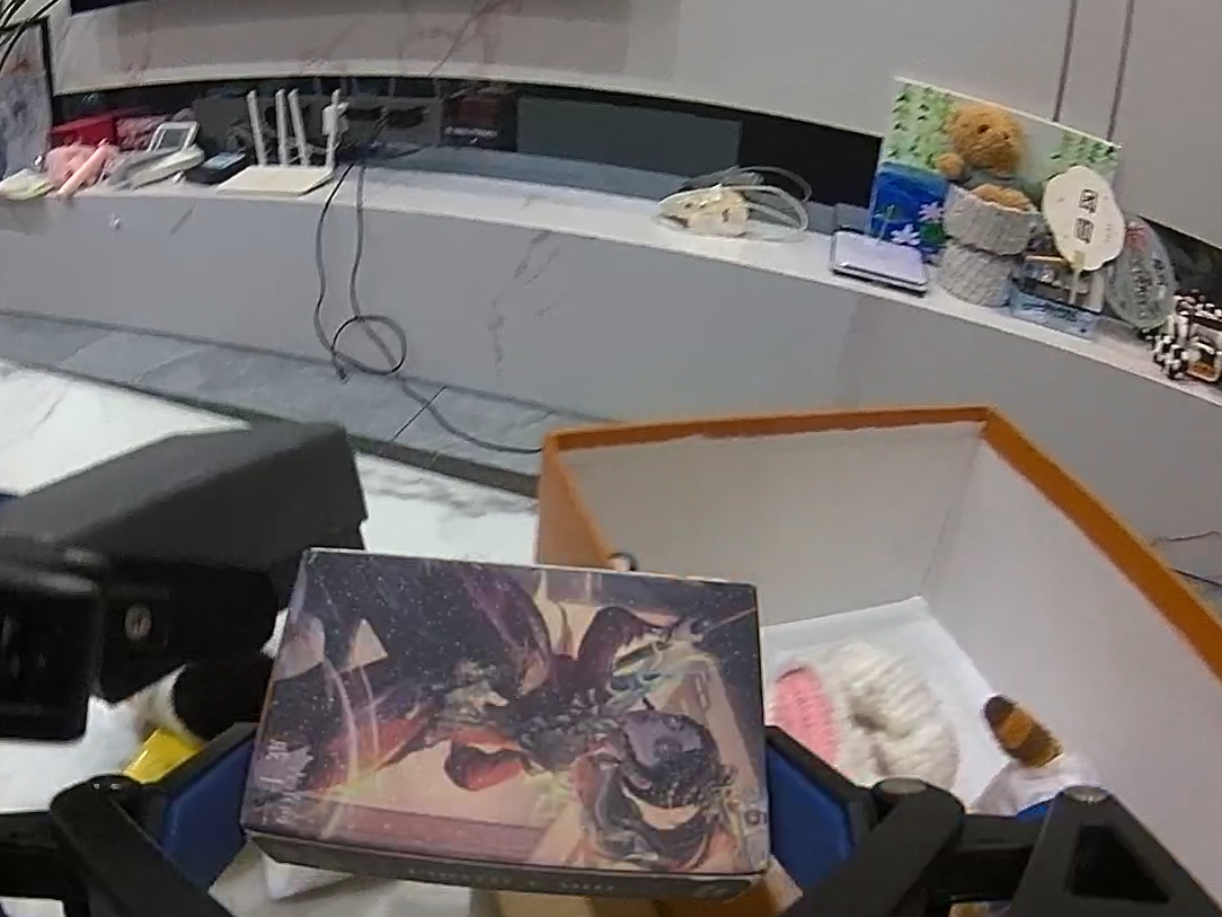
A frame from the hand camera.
**Question:** What's the camera depth reading for the orange carton, in centimetres? Number only.
**Answer:** 23.8

**Question:** The printed box is how far from the camera, in centimetres? Number only.
**Answer:** 12.6

**Question:** Work out how long the printed box is. Answer in centimetres. Number only.
**Answer:** 7.7

